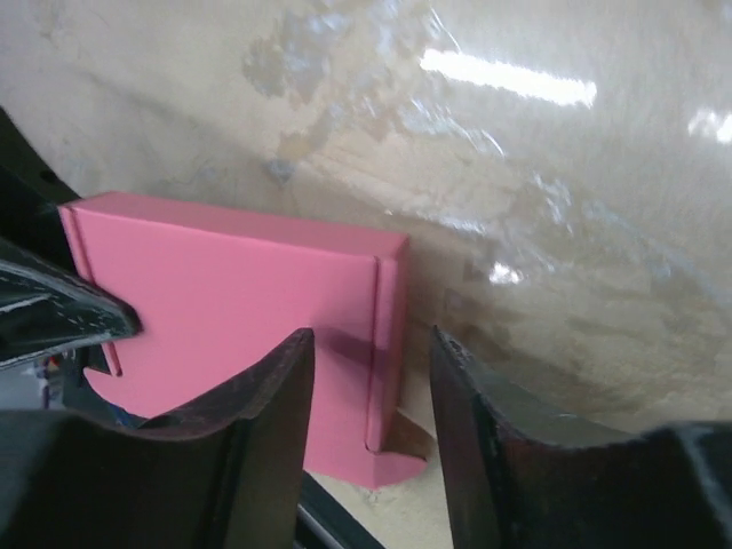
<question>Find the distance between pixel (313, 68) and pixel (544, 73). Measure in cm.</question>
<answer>10.5</answer>
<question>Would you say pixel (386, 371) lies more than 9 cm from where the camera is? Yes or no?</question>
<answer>Yes</answer>
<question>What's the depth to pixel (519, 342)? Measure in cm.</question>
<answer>15.6</answer>
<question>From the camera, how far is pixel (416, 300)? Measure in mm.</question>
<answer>180</answer>
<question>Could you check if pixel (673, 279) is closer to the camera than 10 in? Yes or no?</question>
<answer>Yes</answer>
